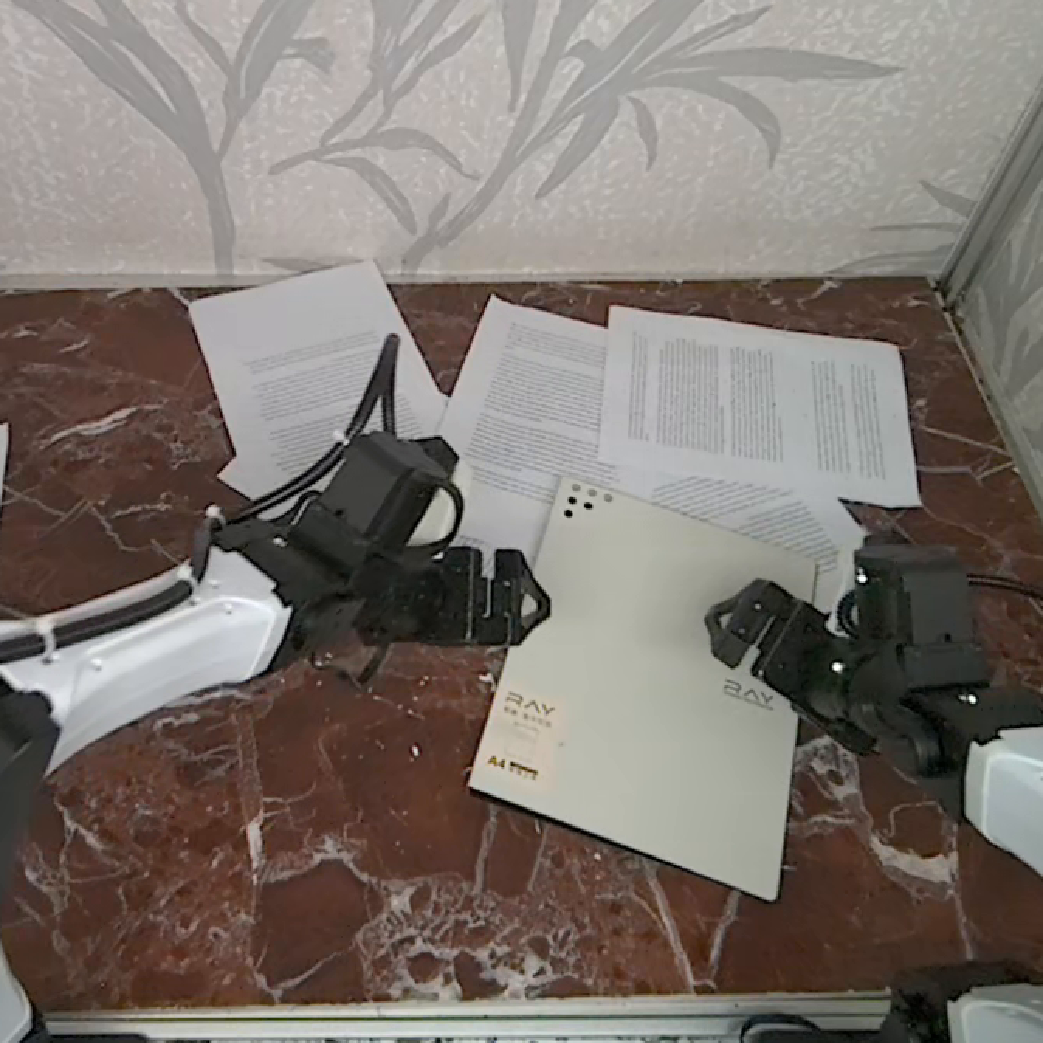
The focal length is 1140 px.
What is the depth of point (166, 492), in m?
1.07
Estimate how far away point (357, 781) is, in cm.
89.7
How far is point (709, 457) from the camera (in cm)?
110.1
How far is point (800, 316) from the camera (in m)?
1.21
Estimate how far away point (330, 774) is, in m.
0.90
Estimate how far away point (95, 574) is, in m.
1.01
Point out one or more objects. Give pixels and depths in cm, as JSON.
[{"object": "right back printed sheet", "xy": [825, 414], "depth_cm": 113.8}]
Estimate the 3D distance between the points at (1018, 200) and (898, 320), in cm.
16.3
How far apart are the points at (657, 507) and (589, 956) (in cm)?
39.8
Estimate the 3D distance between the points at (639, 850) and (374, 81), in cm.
70.8
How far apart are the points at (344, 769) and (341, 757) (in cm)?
1.0
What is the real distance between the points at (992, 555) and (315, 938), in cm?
68.2
